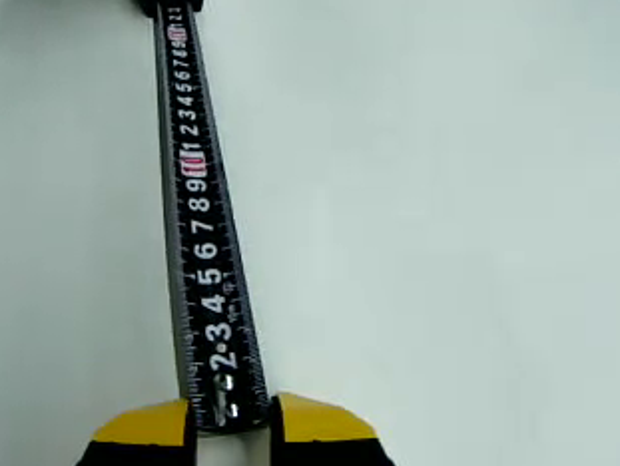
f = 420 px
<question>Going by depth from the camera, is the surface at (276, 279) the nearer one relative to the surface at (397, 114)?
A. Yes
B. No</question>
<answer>A. Yes</answer>
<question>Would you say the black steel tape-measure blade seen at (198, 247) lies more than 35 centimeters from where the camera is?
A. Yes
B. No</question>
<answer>B. No</answer>
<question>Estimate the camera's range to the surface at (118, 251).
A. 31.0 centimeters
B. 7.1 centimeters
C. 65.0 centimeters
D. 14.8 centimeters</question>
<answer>D. 14.8 centimeters</answer>
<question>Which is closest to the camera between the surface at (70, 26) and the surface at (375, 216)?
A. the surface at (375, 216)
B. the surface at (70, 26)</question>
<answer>A. the surface at (375, 216)</answer>
